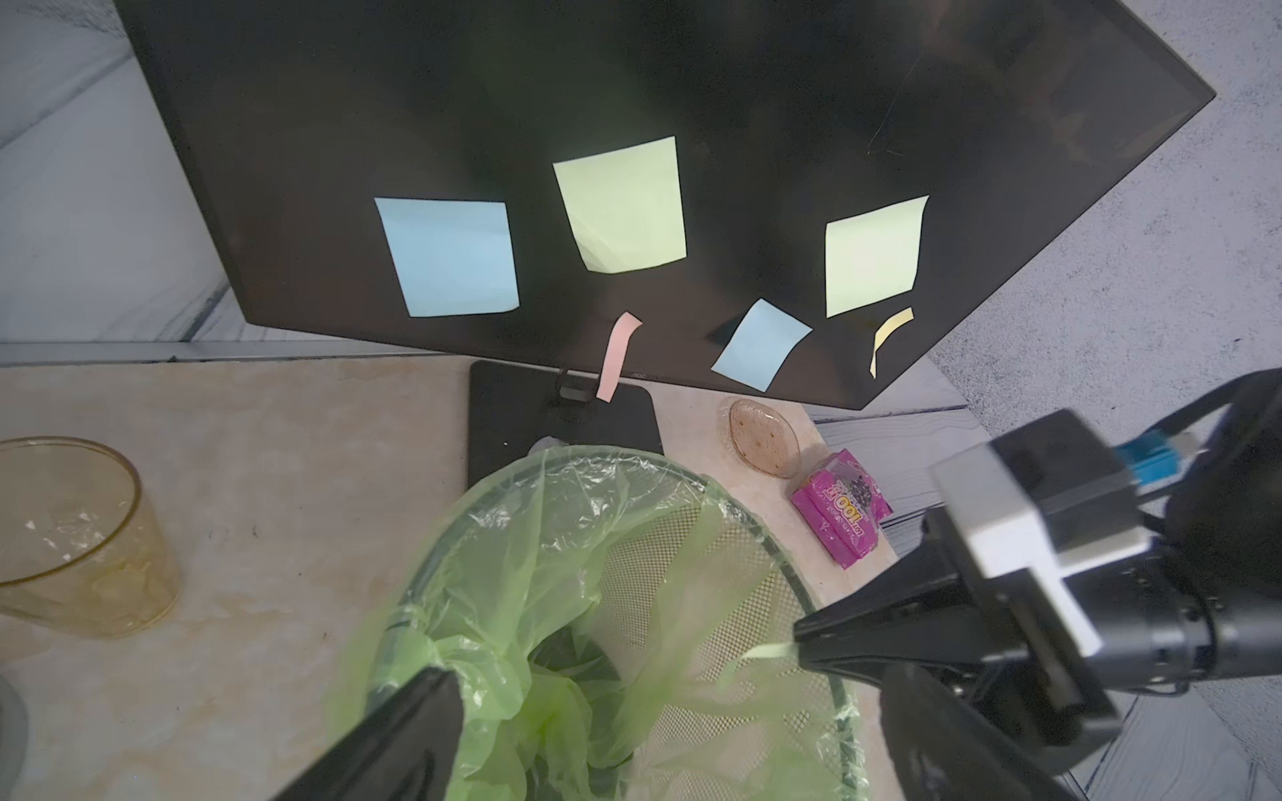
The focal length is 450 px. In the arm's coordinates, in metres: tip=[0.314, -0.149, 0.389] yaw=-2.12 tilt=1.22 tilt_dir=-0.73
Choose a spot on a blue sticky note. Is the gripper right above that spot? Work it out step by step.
Blue sticky note: at (447, 237)
Where the gripper would land: (491, 754)
Offset right in the picture ≈ -0.098 m
Offset up in the picture ≈ 0.244 m
Picture right, in the arm's axes = (cos(yaw), sin(yaw)) = (cos(-2.12), sin(-2.12)) = (-0.522, -0.853)
Picture up, in the arm's axes = (-sin(yaw), cos(yaw)) = (0.853, -0.522)
Move = offset right × picture right + offset up × picture up = -0.098 × (-0.522, -0.853) + 0.244 × (0.853, -0.522) = (0.259, -0.044) m
New position = tip + move = (0.314, -0.149) + (0.259, -0.044) = (0.573, -0.193) m
Length of the move = √(0.259² + (-0.044)²) = 0.263 m
Lined up (within 0.02 m)? 0.263 ≥ 0.02, so no
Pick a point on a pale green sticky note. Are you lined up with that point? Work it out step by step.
Pale green sticky note: at (621, 187)
Where the gripper would land: (491, 754)
Offset right in the picture ≈ -0.007 m (measured in the arm's xy plane; from this camera angle, the point appears right of the landing spot)
Offset up in the picture ≈ 0.259 m
Picture right, in the arm's axes = (cos(yaw), sin(yaw)) = (cos(-2.12), sin(-2.12)) = (-0.522, -0.853)
Picture up, in the arm's axes = (-sin(yaw), cos(yaw)) = (0.853, -0.522)
Move = offset right × picture right + offset up × picture up = -0.007 × (-0.522, -0.853) + 0.259 × (0.853, -0.522) = (0.225, -0.129) m
New position = tip + move = (0.314, -0.149) + (0.225, -0.129) = (0.539, -0.278) m
Length of the move = √(0.225² + (-0.129)²) = 0.259 m
Lined up (within 0.02 m)? 0.259 ≥ 0.02, so no
